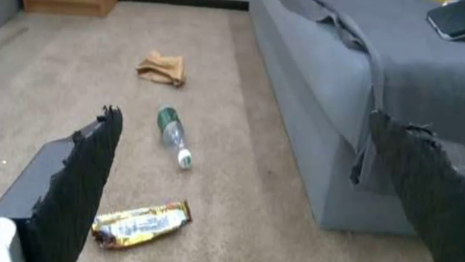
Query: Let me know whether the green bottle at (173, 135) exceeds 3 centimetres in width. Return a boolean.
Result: true
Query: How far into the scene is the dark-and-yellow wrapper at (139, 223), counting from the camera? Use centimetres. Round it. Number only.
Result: 60
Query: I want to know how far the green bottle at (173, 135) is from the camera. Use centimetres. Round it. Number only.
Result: 78
